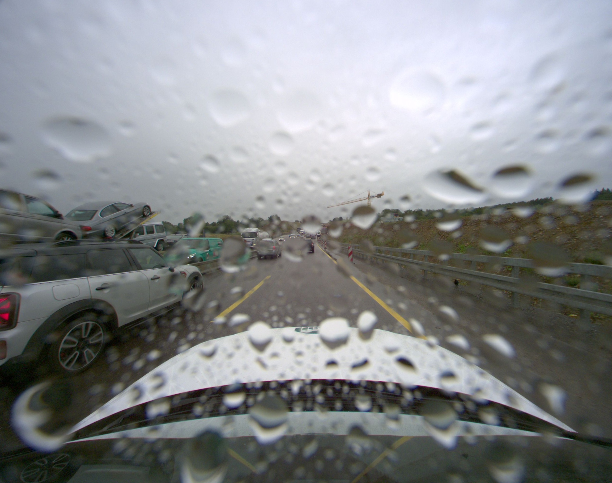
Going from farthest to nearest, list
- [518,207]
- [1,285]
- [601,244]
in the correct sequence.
[518,207], [601,244], [1,285]

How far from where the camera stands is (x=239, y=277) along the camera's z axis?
32.7 ft

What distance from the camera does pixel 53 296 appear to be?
2.51 meters

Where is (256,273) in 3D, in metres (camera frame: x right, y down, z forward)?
(-2.61, 1.60, 11.06)

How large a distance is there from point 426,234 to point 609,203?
13.3 metres

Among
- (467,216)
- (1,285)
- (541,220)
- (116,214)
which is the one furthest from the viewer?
(467,216)

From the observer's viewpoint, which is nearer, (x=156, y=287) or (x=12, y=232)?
(x=156, y=287)

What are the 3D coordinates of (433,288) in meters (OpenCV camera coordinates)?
(3.94, 1.52, 7.35)

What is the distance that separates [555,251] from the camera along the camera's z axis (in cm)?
1009

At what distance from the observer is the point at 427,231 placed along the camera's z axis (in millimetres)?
24771

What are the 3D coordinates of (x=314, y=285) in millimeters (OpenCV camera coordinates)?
(135, 1554, 7957)

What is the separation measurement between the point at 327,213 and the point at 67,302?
527 inches

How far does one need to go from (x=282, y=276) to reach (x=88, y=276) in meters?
7.10

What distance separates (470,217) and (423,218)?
31.8 feet

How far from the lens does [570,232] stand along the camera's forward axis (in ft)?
34.9

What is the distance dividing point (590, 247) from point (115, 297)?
49.3 feet

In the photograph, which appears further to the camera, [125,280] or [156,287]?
[156,287]

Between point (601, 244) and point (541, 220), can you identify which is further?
point (541, 220)

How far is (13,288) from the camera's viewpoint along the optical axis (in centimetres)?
218

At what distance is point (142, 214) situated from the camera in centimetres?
1295

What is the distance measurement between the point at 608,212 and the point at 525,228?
3.13 metres

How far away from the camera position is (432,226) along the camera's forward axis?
2498cm

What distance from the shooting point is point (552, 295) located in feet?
13.5
